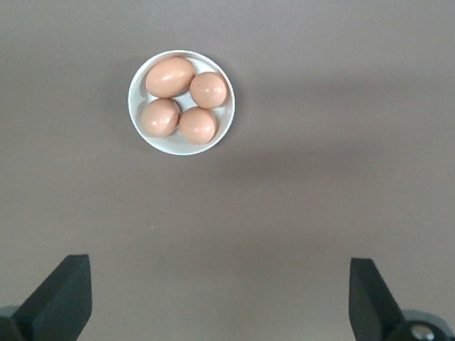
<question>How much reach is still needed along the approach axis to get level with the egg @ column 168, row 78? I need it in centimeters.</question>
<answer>The egg @ column 168, row 78: 34cm.</answer>
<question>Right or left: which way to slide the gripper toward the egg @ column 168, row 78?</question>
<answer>It's left for the egg @ column 168, row 78.</answer>
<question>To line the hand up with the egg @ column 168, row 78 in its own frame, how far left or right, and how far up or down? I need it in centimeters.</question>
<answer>Shift 8cm to the left and 5cm up.</answer>
